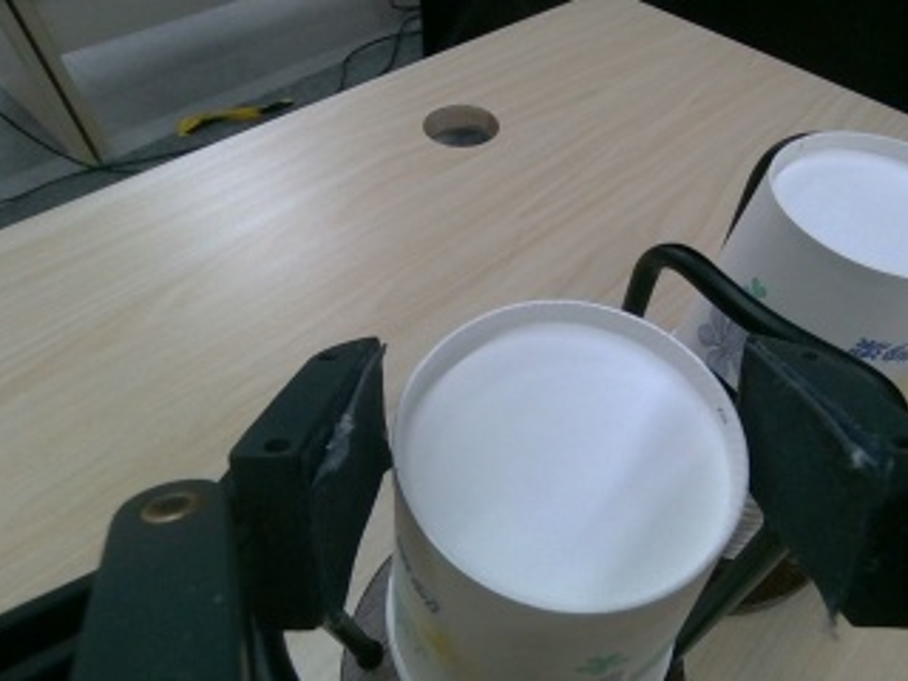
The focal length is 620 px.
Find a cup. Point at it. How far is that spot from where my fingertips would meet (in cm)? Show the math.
Where the fingertips would meet: pixel (555, 381), depth: about 11.4 cm
Cup: pixel (571, 461), depth: about 8.5 cm
Ahead = object depth - fingertip depth = 8.5 - 11.4 = -2.9 cm
Right of the fingertips: about 0.0 cm
Down from the fingertips: about 0.9 cm
Distance = sqrt(ahead^2 + right^2 + down^2) = sqrt((-2.9)^2 + 0.0^2 + 0.9^2) = 3.0 cm
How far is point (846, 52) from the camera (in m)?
0.907
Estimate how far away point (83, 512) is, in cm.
22.8
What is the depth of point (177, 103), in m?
1.478
